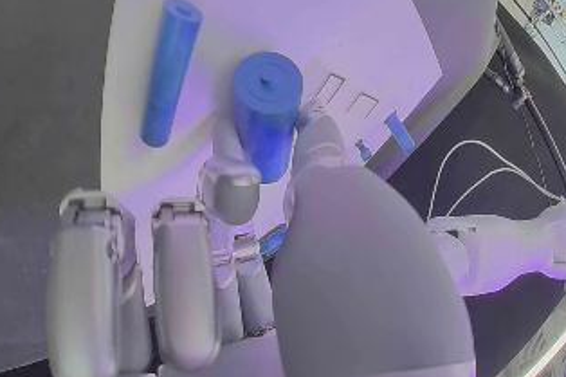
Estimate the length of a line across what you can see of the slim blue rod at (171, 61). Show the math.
True span ~ 5.0 cm
Edges: (152, 147), (185, 1)
Apparent span = sqrt((185 - 152)**2 + (147 - 1)**2) = 150 px
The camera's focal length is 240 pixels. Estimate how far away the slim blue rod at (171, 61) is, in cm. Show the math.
Depth = focal length * true span / apparent span = 240 * 5.0 / 150 = 8.0 cm
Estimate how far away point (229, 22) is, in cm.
9.3
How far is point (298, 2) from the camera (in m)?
0.104
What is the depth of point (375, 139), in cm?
31.6
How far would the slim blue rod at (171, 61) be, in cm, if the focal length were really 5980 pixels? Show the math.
Depth = focal length * true span / apparent span = 5980 * 5.0 / 150 = 199.3 cm
